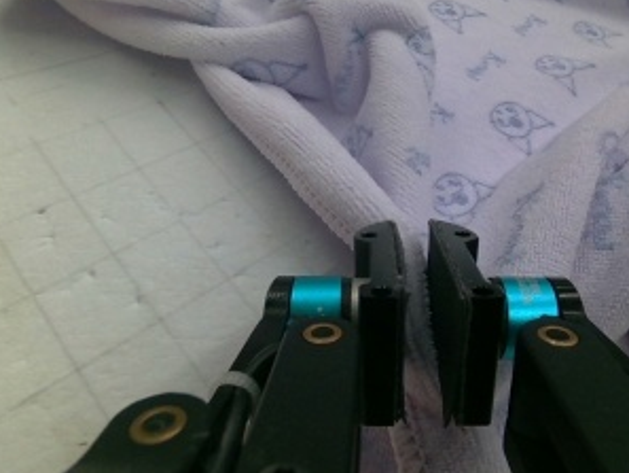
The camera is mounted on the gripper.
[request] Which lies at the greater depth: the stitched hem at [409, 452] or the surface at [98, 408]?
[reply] The surface at [98, 408].
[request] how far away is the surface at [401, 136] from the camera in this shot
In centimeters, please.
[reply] 13.5 cm.
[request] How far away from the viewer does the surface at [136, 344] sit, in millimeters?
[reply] 115 mm.
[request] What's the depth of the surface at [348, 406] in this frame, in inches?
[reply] 2.2 in.
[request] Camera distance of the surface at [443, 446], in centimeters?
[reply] 8.6 cm.
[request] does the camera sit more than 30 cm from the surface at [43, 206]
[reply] Nope.
